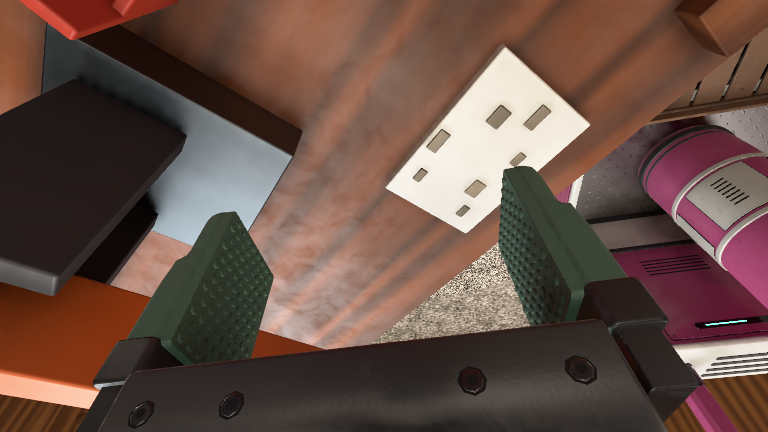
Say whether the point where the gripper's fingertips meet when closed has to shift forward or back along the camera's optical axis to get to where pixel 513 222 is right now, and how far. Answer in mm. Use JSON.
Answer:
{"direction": "back", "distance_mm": 22}

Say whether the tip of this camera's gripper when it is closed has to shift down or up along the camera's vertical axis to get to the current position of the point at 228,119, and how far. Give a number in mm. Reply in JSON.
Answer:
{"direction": "up", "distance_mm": 82}

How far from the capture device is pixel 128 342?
8.3cm

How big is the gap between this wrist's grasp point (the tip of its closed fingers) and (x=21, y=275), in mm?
173

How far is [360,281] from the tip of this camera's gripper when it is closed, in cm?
36.0

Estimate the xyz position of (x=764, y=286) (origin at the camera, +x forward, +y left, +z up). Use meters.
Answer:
(0.648, -0.725, -0.134)

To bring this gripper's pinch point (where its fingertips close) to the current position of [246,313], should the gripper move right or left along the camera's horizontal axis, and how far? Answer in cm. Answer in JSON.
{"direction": "left", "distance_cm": 4.5}

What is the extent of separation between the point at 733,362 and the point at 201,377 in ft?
3.771

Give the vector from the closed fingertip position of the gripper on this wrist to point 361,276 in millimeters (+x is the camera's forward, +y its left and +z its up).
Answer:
(342, 28, -79)

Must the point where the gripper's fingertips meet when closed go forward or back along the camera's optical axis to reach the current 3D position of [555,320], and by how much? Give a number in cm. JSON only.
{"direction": "back", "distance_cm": 4.6}

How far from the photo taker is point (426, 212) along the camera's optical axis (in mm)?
402

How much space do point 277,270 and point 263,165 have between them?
204 mm

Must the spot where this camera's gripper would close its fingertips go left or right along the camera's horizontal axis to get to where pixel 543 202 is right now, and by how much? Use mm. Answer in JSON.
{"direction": "right", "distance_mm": 49}

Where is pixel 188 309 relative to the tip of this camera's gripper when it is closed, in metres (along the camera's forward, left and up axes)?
(-0.040, 0.049, -0.020)

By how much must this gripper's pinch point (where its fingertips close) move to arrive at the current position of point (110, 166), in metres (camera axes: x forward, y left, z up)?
(0.087, 0.171, 0.037)

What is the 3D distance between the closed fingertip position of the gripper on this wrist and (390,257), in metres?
0.322

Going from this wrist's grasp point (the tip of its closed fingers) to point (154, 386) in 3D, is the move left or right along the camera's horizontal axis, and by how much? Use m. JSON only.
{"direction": "left", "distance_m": 0.042}

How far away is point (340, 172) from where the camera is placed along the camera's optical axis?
0.364 meters

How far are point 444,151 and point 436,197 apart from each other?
0.057m

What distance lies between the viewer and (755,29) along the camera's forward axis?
0.256 metres
